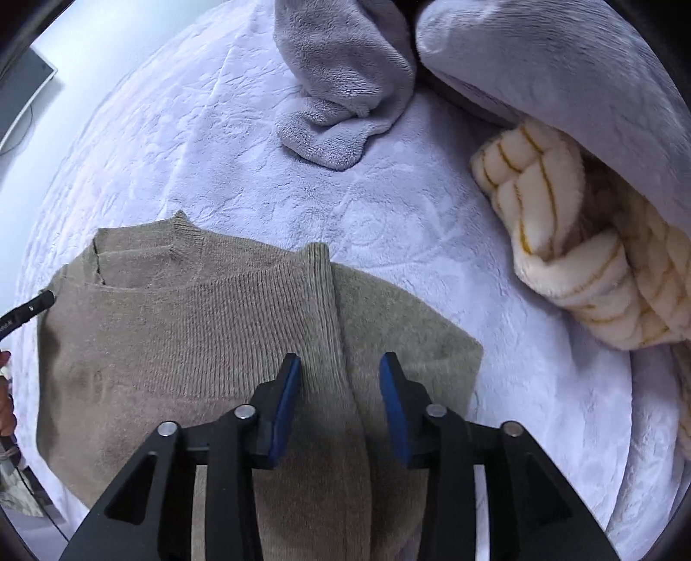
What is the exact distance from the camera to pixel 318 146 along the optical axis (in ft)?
0.503

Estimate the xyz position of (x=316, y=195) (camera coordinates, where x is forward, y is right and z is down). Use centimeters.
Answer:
(15.6, -1.6, -6.1)

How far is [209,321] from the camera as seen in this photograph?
126 millimetres

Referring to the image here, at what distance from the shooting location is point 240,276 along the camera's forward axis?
134 mm

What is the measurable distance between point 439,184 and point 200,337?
170 mm

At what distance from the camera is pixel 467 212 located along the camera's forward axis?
0.149 m

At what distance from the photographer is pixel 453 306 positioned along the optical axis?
137mm

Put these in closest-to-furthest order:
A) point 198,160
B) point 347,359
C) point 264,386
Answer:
point 264,386 < point 347,359 < point 198,160

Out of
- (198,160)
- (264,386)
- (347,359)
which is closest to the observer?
(264,386)

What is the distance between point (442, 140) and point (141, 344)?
0.246 meters

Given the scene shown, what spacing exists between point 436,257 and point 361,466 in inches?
4.59

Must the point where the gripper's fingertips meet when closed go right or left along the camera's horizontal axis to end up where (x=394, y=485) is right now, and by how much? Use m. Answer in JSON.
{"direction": "right", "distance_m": 0.024}

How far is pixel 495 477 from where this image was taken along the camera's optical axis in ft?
0.166

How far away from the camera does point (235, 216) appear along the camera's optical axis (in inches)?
6.05

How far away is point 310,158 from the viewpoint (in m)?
0.157

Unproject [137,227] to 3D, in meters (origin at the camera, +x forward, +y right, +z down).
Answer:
(0.157, -0.160, -0.052)

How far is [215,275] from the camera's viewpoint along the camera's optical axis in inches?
5.40

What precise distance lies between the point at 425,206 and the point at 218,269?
5.07 inches

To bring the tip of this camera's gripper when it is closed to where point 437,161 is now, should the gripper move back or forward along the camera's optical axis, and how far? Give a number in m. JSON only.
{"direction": "forward", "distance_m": 0.030}

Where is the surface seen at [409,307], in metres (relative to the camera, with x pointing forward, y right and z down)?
(0.126, 0.033, 0.007)

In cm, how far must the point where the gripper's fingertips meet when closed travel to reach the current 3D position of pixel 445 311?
6.2

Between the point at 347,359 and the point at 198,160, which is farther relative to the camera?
the point at 198,160

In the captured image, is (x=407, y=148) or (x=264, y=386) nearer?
(x=264, y=386)

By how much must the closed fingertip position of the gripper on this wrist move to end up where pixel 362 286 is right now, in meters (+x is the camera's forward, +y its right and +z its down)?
(0.001, 0.009, -0.040)

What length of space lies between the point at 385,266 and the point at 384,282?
0.057 feet

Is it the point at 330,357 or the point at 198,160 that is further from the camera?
the point at 198,160

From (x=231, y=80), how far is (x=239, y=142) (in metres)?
0.109
